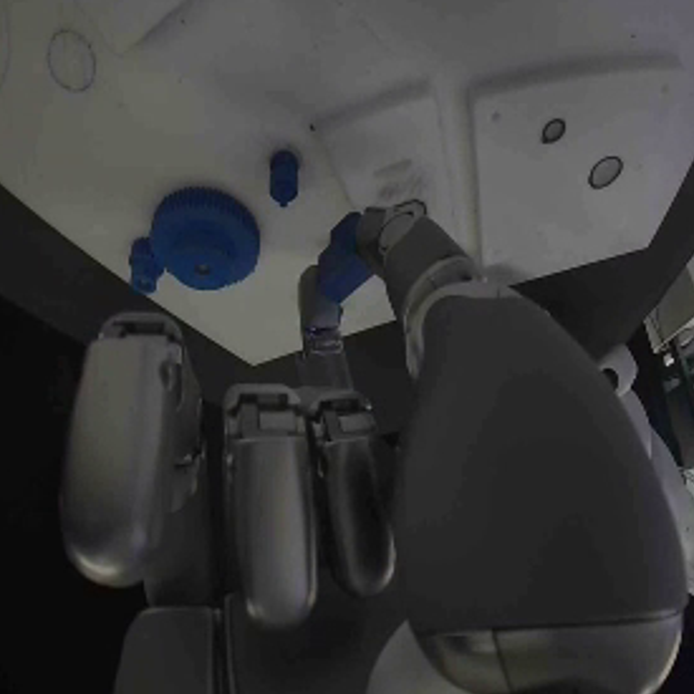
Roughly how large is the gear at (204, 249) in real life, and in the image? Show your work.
Real size ≈ 4.9 cm
Endpoints: (204, 188), (204, 291)
Size in pixels = 291 - 188 = 103 px
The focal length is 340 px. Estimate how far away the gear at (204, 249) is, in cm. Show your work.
Distance = focal length × real size / size in pixels = 340 × 4.9 / 103 = 16.2 cm
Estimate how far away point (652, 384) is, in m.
1.26
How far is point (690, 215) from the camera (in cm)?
22.0
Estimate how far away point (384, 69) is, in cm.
11.7
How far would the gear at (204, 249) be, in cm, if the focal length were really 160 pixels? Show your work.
Distance = focal length × real size / size in pixels = 160 × 4.9 / 103 = 7.6 cm
